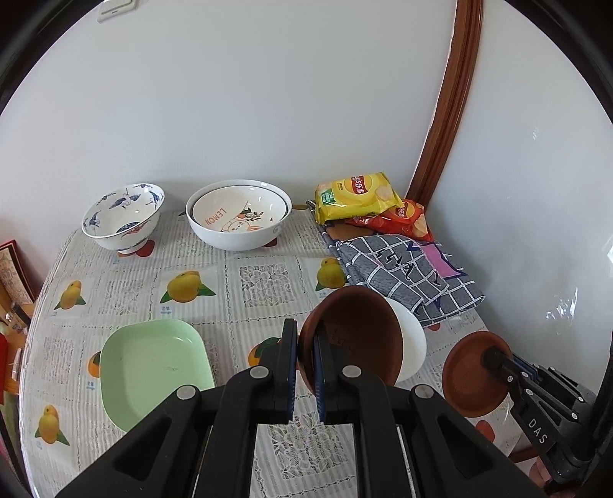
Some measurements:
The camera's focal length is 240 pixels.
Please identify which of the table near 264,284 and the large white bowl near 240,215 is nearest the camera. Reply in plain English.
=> Comparing how far the table near 264,284 and the large white bowl near 240,215 are from the camera, the nearer is the table.
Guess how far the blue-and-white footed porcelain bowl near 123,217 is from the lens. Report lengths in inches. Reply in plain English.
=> In this image, the depth of the blue-and-white footed porcelain bowl near 123,217 is roughly 15.4 in.
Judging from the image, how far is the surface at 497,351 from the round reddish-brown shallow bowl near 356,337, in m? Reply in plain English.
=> The vector from the surface at 497,351 to the round reddish-brown shallow bowl near 356,337 has a length of 0.133 m.
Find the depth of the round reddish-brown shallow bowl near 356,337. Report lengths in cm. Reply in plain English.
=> The round reddish-brown shallow bowl near 356,337 has a depth from the camera of 13.4 cm.
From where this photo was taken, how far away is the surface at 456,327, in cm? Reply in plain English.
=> The surface at 456,327 is at a depth of 36.6 cm.
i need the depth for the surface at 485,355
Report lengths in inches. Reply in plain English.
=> The depth of the surface at 485,355 is 5.7 in.
